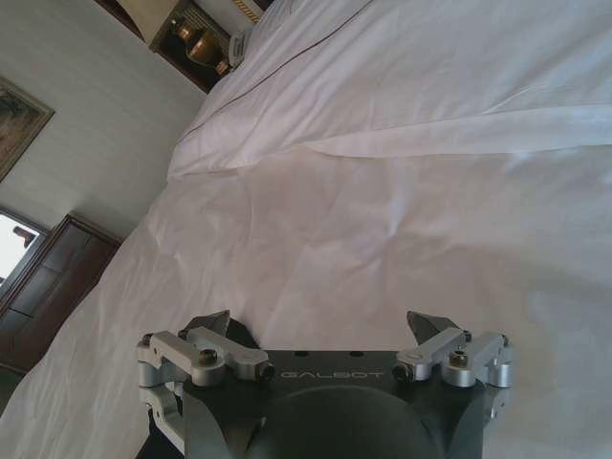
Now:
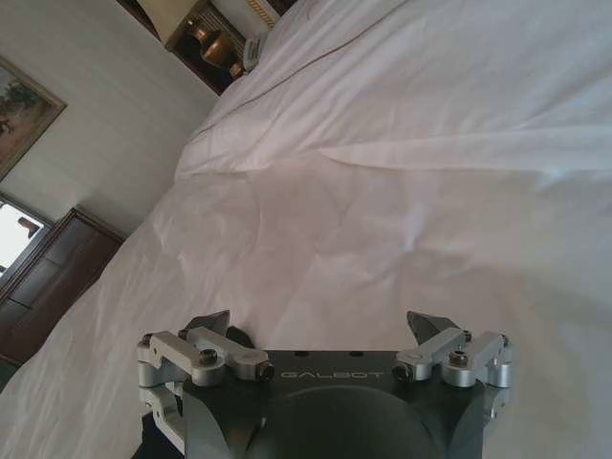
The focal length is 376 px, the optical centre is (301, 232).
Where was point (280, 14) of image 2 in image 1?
[263, 9]
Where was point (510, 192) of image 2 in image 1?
[482, 174]
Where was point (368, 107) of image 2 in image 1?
[349, 99]
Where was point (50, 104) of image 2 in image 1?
[37, 112]
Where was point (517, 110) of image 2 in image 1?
[485, 96]
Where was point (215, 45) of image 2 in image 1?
[200, 43]
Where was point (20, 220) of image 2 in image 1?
[15, 229]
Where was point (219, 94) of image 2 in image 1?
[207, 92]
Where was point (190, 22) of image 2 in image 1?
[174, 21]
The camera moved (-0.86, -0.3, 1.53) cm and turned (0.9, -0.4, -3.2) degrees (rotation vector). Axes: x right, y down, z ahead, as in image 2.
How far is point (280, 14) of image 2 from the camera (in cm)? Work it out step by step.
Match in image 1: (263, 9)
Lens distortion: small
Without the rotation = (263, 9) rotated by (-0.9, 0.4, 3.2) degrees = (278, 15)
Shift in x = 278 - 280 = -2 px, too small to triangulate
Depth: about 189.4 cm
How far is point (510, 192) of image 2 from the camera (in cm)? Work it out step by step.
Match in image 1: (482, 174)
Lens distortion: small
Without the rotation = (482, 174) rotated by (-0.9, 0.4, 3.2) degrees = (488, 190)
Shift in x = 488 - 510 = -22 px
Pixels from centre = 488 - 301 = 187 px
Depth = (focal length * move right - pixels from centre * move ahead) / shift = (376 * (-0.86) - 187 * 1.53) / (-22) = (-323.36 - 286.11) / (-22) = -609.47 / (-22) = 27.7 cm
